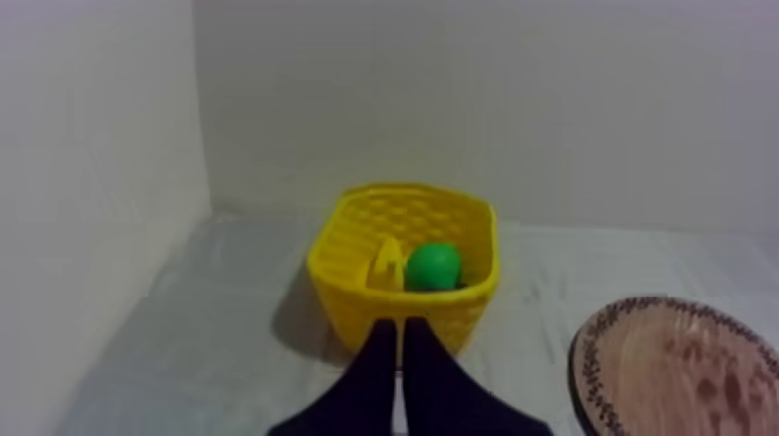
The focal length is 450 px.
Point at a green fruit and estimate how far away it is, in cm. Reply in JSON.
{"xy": [432, 267], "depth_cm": 53.0}
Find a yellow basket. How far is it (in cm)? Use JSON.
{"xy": [347, 249], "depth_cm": 56.3}
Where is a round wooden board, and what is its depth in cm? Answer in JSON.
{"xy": [684, 370], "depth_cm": 43.4}
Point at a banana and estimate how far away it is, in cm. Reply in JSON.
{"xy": [386, 266], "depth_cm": 56.3}
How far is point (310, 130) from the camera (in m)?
0.713
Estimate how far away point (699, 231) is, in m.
0.730
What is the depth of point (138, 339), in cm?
48.6
